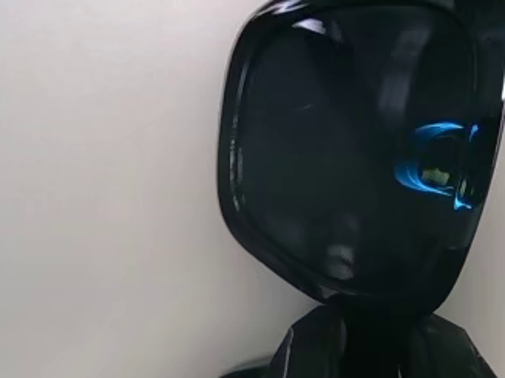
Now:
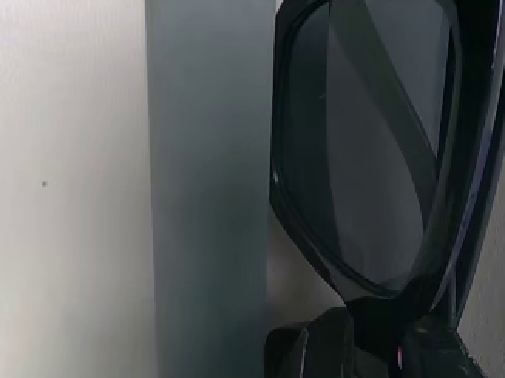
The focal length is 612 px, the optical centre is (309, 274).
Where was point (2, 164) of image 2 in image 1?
out of view
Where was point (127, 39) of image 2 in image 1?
out of view
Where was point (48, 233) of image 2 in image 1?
out of view
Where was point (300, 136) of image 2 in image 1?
moved
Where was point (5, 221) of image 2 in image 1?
out of view
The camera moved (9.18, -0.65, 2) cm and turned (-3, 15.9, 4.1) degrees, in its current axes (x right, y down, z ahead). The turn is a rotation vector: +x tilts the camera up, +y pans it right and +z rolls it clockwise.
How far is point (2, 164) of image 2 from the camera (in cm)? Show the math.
In image 1: out of view, so can't triangulate
Depth ≈ 12.7 cm
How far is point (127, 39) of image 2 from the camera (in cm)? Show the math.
In image 1: out of view, so can't triangulate
Depth ≈ 12.9 cm
